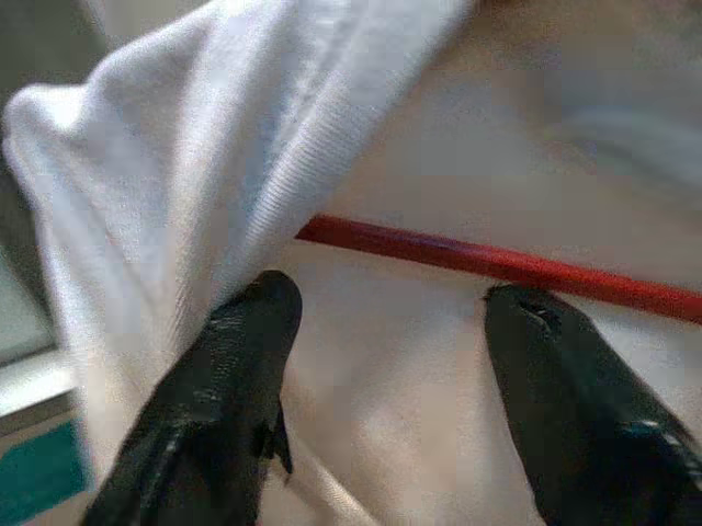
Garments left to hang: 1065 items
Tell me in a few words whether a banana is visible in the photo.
No, no banana is visible.
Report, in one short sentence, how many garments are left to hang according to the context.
There are 1065 items left to hang.
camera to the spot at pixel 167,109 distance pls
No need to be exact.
The camera is separated from the spot at pixel 167,109 by 3 inches.
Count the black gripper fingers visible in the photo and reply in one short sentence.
There are two black gripper fingers.
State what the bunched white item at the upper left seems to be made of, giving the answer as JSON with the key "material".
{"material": "fabric"}
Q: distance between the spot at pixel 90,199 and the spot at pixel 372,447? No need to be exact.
The vector from the spot at pixel 90,199 to the spot at pixel 372,447 has a length of 4 inches.
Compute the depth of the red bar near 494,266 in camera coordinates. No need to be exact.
The distance from the camera to the red bar near 494,266 is 4 inches.
